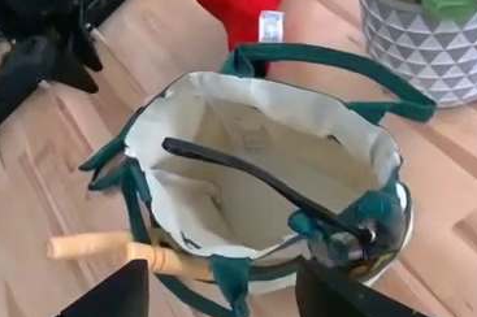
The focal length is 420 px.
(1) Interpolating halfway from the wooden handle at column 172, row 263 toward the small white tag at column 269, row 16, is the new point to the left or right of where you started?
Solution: Right
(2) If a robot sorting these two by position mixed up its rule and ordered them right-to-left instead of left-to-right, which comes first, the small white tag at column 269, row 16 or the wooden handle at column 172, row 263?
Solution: The small white tag
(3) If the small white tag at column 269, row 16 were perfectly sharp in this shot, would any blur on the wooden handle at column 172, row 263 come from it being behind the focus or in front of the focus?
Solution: In front of the focus
